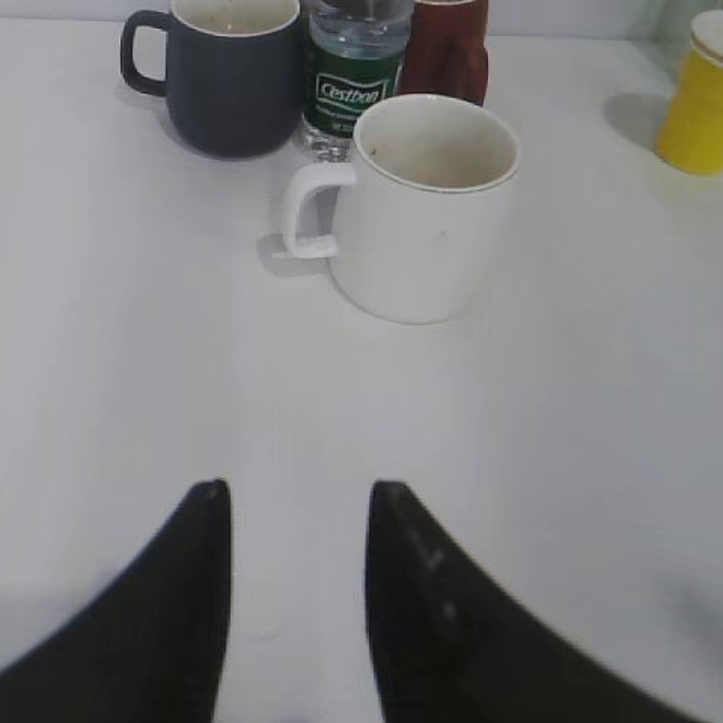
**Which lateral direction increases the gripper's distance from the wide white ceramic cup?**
left

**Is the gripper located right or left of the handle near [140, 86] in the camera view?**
right

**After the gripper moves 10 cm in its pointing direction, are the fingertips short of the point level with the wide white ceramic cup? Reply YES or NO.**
YES.

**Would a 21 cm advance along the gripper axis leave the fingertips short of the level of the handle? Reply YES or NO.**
YES.

